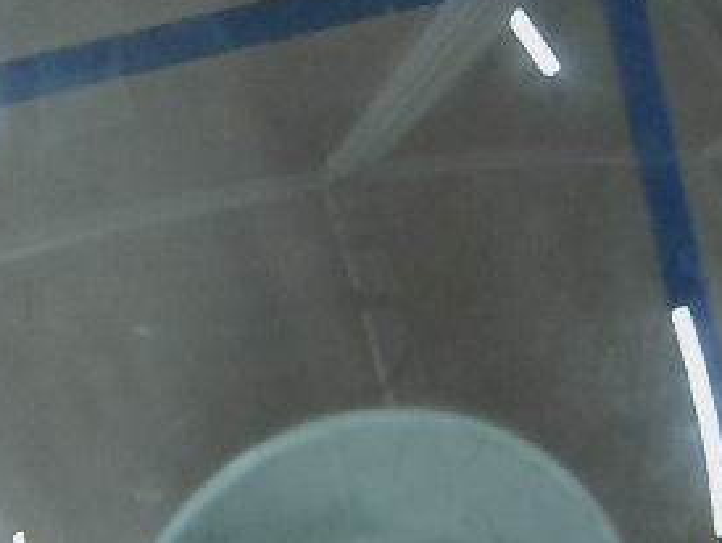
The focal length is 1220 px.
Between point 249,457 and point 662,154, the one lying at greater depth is point 662,154.
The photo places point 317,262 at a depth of 10.5 inches.
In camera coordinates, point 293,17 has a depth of 10.2 inches.
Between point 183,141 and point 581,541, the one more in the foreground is point 581,541.
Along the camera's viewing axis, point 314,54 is 10.2 inches out.
